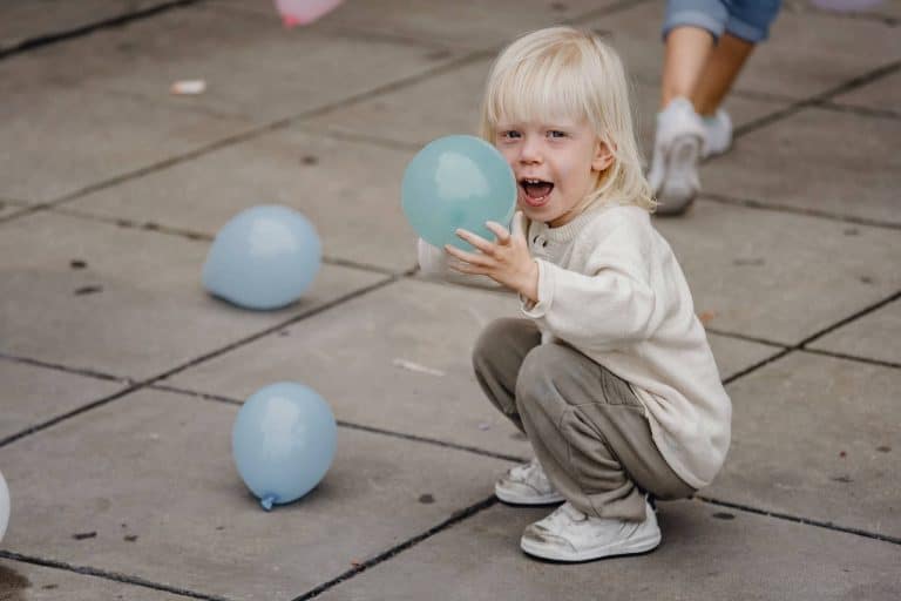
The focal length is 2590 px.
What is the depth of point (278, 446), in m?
6.247
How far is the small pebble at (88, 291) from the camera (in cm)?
843.3
